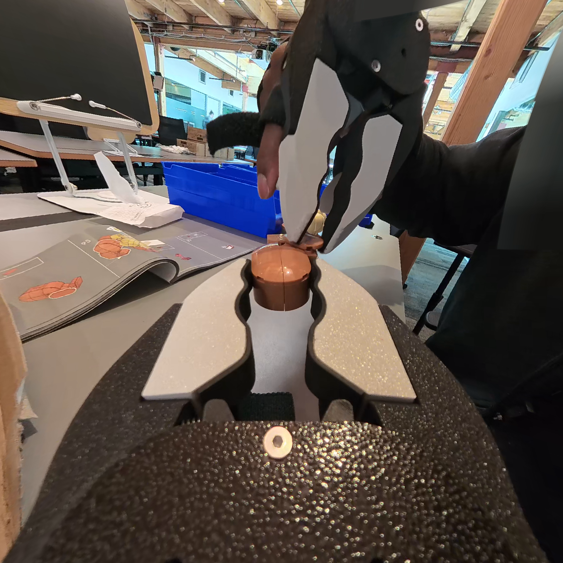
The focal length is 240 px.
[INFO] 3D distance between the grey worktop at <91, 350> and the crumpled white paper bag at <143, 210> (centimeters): 32.8
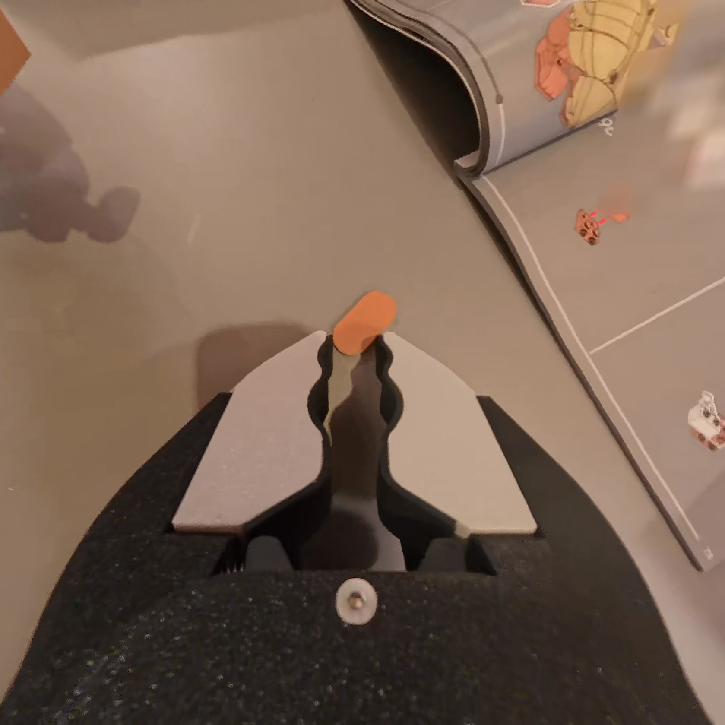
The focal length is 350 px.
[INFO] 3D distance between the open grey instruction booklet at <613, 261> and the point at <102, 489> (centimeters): 23.2
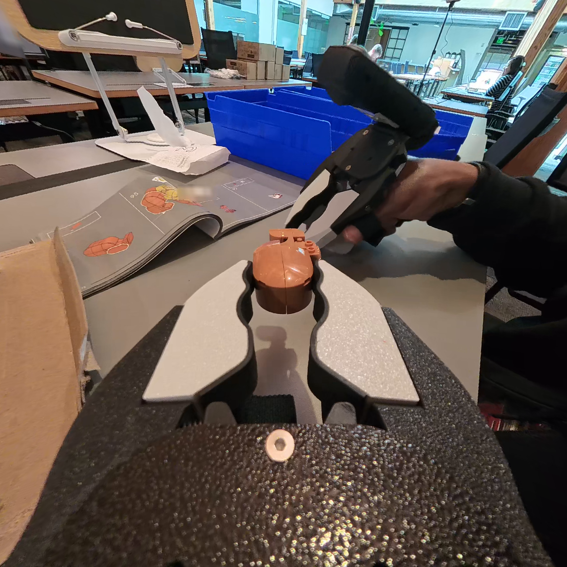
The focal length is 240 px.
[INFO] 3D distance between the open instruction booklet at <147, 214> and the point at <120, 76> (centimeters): 225.0
